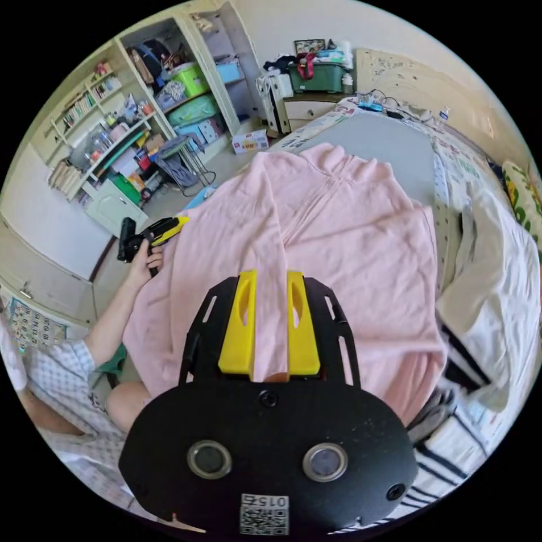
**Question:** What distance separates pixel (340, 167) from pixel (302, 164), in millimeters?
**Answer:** 108 mm

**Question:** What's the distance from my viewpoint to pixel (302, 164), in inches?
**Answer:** 15.8 in

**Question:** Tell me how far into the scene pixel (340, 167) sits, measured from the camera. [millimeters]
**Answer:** 368 mm

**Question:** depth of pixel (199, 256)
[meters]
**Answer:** 0.305 m

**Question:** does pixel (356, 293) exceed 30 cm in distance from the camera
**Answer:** No

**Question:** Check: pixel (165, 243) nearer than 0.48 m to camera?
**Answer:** Yes

